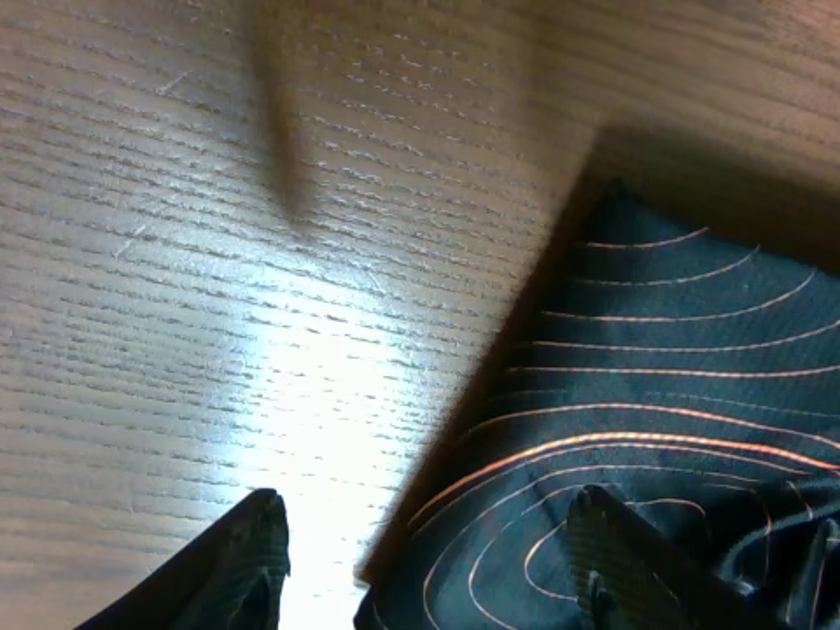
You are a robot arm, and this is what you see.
Distance between end-effector fingertips and the dark garment seen at <723, 385>?
Options: 4.3 inches | 8.4 inches | 16.5 inches
Answer: 4.3 inches
